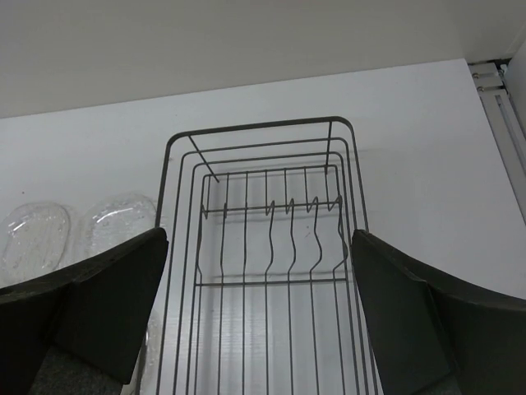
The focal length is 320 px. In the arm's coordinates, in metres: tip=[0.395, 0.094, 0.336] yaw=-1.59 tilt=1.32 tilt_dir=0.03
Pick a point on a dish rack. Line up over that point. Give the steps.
Dish rack: at (261, 206)
Going straight down, the gripper lands at: (309, 309)
Gap right in the image ≈ -0.066 m
Gap up in the image ≈ 0.151 m
Image right, in the arm's axes = (cos(yaw), sin(yaw)) = (cos(-1.59), sin(-1.59)) = (-0.019, -1.000)
Image up, in the arm's axes = (-sin(yaw), cos(yaw)) = (1.000, -0.019)
Move = gap right × image right + gap up × image up = -0.066 × (-0.019, -1.000) + 0.151 × (1.000, -0.019) = (0.152, 0.063) m
Target = tip + move = (0.395, 0.094) + (0.152, 0.063) = (0.547, 0.157) m
Distance to move = √(0.152² + 0.063²) = 0.165 m
Lined up already (within 0.02 m)? 0.165 ≥ 0.02, so no
